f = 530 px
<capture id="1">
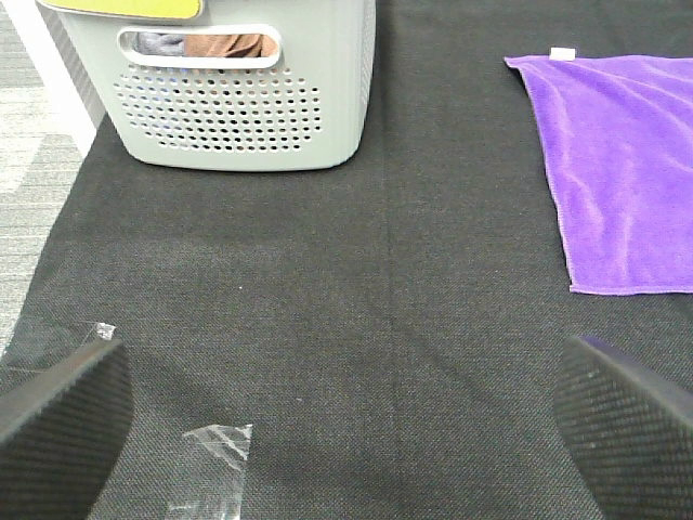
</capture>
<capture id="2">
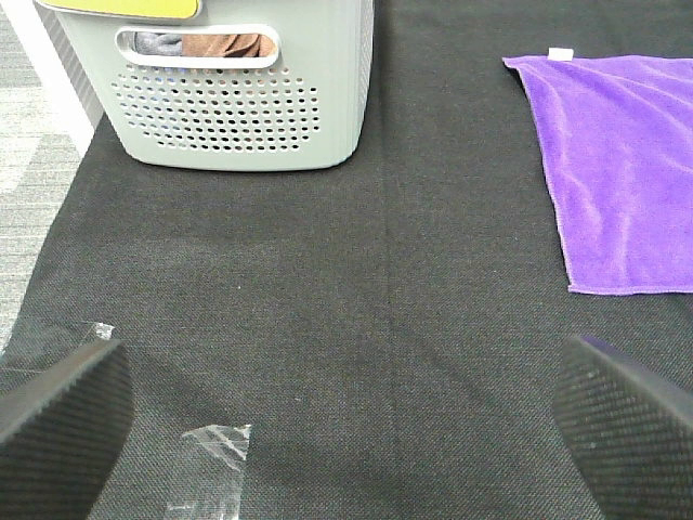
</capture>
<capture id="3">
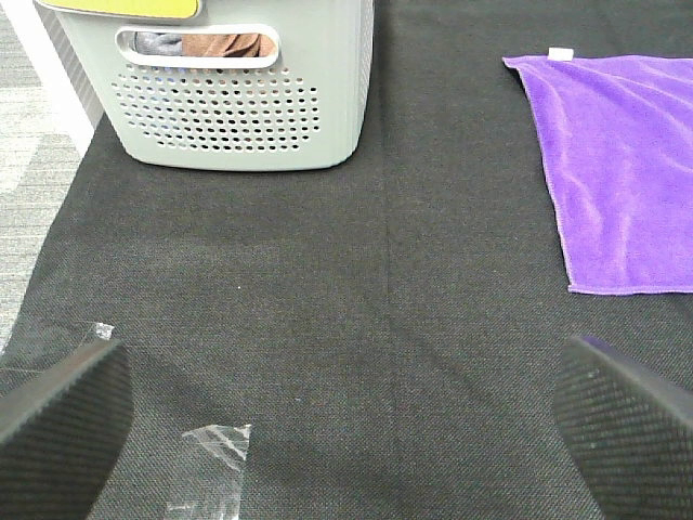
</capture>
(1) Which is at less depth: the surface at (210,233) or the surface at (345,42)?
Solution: The surface at (345,42) sits closer.
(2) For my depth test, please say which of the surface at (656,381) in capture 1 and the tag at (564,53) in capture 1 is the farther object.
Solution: The tag at (564,53) in capture 1 is farther.
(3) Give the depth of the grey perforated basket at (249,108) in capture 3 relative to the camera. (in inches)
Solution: Roughly 17.2 inches from the viewpoint.
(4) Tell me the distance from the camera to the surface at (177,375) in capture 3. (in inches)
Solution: Close to 14.9 inches.
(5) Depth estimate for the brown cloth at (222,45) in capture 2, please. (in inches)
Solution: Maybe 15.3 inches.
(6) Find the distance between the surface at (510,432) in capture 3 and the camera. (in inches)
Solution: About 13.9 inches from the camera.
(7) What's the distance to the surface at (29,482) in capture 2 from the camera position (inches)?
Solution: Somewhere near 3.3 inches.
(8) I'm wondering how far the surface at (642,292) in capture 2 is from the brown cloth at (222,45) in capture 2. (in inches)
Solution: That's roughly 14.5 inches.
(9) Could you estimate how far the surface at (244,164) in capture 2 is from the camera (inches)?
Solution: Looks like 19.5 inches.
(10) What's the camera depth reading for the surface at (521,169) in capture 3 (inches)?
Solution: About 20.0 inches from the camera.
